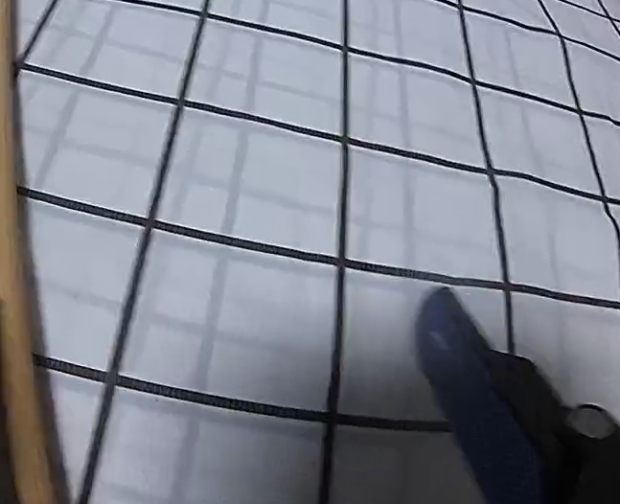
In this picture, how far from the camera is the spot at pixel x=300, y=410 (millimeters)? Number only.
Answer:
124
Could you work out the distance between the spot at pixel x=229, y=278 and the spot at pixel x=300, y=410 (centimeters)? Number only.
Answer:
3.4
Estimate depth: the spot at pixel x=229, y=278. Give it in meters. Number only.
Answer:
0.134
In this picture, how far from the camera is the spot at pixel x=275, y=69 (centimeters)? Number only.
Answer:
16.9
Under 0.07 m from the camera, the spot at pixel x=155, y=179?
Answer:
no
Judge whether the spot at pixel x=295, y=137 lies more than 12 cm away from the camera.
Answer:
yes
